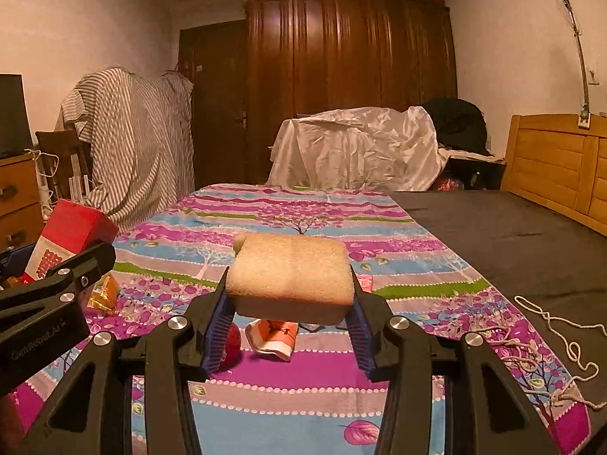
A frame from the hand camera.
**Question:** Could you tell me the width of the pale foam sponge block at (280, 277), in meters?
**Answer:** 0.049 meters

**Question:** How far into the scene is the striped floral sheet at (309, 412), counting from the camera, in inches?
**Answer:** 8.0 inches

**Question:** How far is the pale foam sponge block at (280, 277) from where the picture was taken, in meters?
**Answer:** 0.098 meters

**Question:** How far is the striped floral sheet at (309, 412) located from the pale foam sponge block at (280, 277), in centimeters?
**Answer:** 20.7 centimeters

